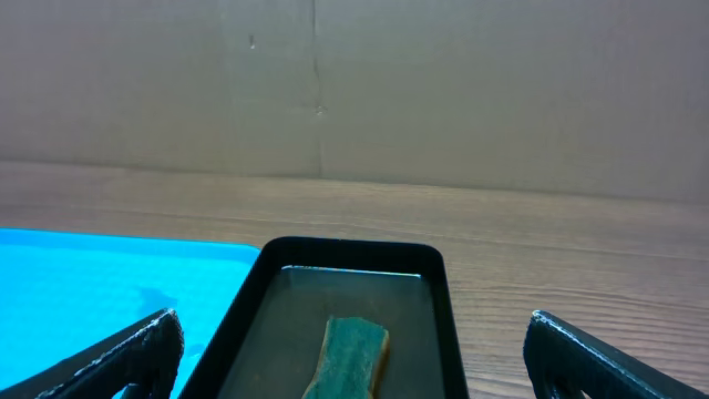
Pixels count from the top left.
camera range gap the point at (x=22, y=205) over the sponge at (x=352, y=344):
28cm
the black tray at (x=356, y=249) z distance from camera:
39cm
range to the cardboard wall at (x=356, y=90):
57cm
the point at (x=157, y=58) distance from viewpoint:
59cm
